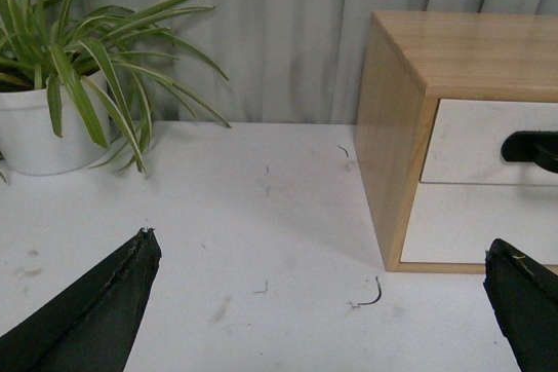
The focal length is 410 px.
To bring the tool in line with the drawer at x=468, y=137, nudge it right.
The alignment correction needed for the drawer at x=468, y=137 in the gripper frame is 148 mm to the right and 91 mm down.
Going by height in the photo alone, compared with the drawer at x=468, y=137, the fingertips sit lower.
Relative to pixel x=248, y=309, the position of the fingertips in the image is higher.
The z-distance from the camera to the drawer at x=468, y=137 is 338 mm.
